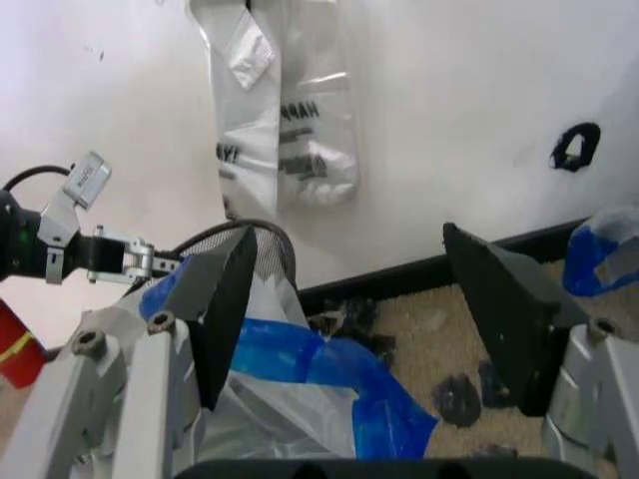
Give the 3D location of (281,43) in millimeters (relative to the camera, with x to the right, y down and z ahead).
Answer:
(-53, -222, 486)

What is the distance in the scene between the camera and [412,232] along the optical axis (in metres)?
0.670

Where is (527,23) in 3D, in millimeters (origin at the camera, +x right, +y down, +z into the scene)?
(308, -237, 468)

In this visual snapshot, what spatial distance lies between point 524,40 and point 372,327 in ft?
1.601

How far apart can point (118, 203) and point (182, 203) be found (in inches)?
5.46

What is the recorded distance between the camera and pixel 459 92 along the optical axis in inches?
20.58

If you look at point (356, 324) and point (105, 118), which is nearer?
point (105, 118)

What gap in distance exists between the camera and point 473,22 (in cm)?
47.3

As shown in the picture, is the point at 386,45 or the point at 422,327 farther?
the point at 422,327

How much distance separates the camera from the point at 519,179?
589 mm

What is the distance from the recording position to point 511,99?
0.522m

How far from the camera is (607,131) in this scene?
53.4 centimetres

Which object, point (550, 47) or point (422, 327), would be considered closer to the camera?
point (550, 47)

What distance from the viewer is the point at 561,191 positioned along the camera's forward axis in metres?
0.594

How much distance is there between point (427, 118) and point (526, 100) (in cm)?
15.5

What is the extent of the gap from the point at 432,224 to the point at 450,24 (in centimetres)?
28.2

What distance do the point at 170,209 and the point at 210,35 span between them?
0.319m

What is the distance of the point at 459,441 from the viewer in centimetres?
57.8

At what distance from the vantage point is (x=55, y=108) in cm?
58.1

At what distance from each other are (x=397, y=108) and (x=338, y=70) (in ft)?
0.385

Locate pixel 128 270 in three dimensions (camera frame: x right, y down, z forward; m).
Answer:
(-0.217, 0.026, 0.373)
